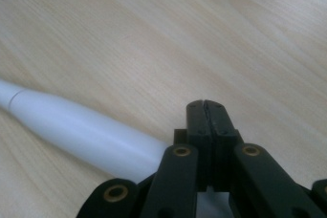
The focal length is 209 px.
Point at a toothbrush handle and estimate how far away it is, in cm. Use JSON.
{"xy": [77, 132], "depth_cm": 11.2}
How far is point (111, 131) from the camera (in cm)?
9.9
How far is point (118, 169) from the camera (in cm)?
8.6
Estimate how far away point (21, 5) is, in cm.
16.1
